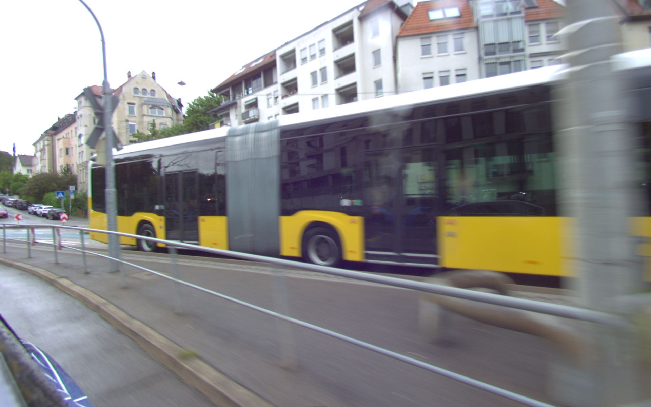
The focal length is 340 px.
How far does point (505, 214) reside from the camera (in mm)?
5124

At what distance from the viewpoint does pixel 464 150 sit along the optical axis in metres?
7.60

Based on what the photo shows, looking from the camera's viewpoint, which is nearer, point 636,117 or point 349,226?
point 636,117

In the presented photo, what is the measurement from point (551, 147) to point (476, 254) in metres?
2.62

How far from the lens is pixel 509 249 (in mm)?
5128

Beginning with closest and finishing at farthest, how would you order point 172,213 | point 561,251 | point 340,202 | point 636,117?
point 636,117
point 561,251
point 340,202
point 172,213

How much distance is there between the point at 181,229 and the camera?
9008mm

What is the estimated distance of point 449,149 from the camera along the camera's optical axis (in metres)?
7.57

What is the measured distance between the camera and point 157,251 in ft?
29.6

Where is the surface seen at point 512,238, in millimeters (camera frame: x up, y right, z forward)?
(-527, 2889, 5085)

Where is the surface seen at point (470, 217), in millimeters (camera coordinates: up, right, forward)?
(-229, 2389, 5370)

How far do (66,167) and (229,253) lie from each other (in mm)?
77856

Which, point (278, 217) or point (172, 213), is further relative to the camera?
point (172, 213)

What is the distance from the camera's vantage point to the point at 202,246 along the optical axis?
855cm

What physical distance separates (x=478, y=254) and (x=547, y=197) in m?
1.24

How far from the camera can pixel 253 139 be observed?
25.4ft

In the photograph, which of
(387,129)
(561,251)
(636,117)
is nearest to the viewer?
(636,117)

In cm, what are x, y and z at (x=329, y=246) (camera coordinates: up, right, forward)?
(-86, 19, 678)

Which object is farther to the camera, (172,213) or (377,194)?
(172,213)

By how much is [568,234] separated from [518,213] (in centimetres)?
66

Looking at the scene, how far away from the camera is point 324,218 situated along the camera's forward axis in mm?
6737

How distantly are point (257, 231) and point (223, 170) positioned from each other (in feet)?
5.45

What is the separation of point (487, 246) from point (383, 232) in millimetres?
1714
